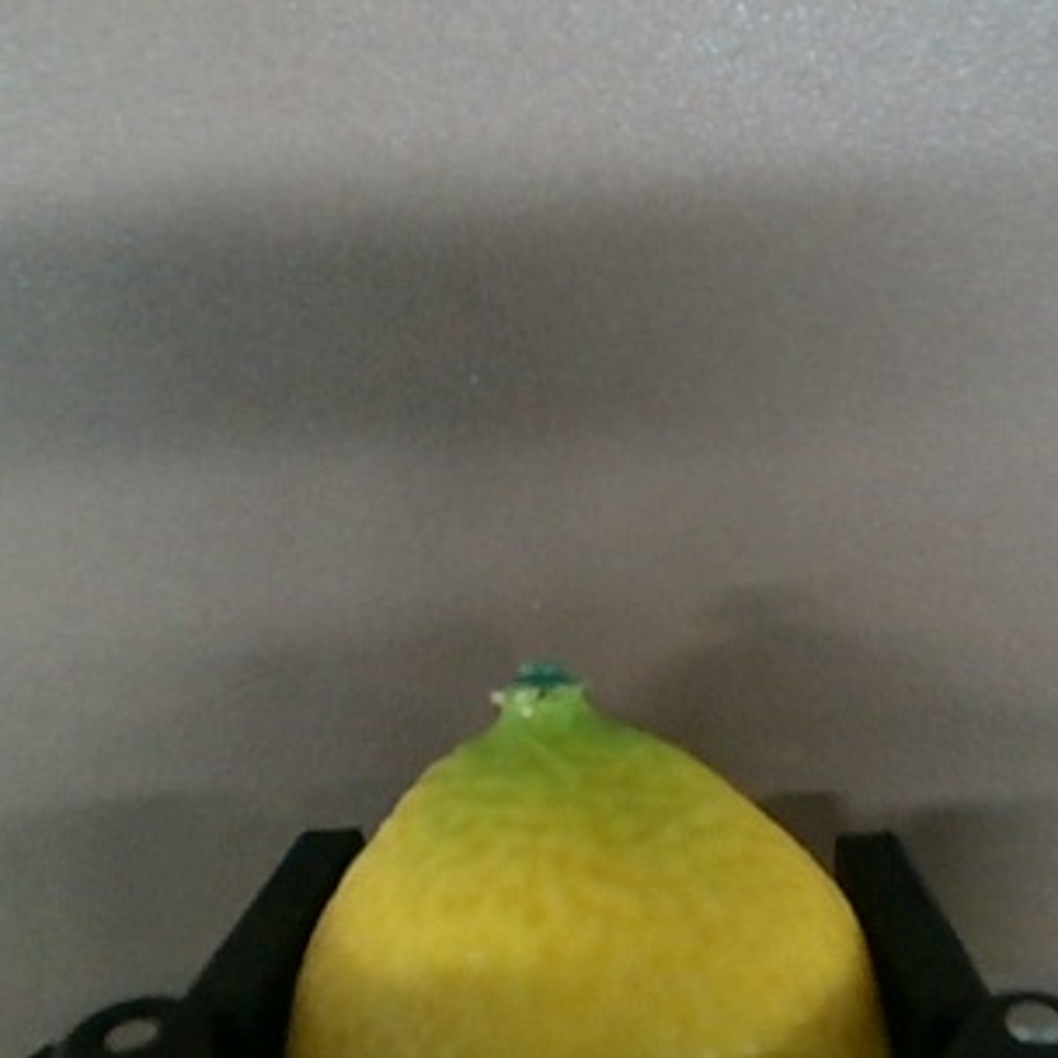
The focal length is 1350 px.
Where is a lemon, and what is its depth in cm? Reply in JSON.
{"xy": [589, 1004], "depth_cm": 11.0}
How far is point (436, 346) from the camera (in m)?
0.15
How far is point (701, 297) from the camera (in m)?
0.15
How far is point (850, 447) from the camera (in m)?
0.15
